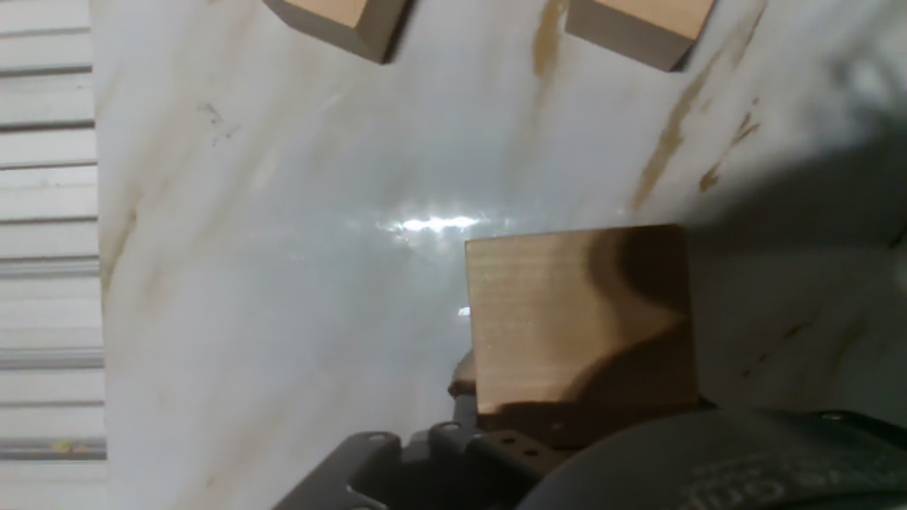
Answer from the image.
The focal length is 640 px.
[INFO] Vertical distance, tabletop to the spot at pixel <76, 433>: 0 cm
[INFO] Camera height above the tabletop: 30 cm
